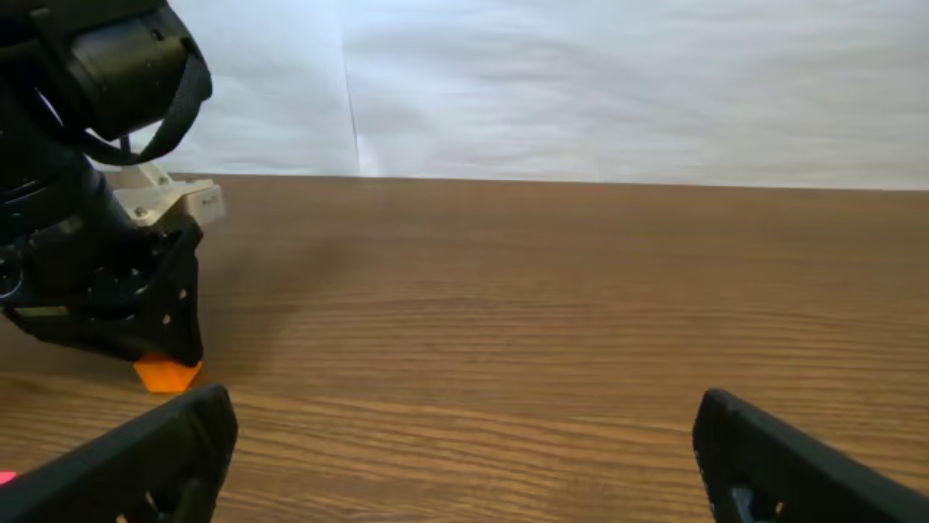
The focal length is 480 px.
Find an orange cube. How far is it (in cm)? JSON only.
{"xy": [167, 372], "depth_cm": 32.1}
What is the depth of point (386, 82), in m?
0.59
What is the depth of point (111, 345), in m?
0.28
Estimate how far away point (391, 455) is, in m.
0.28
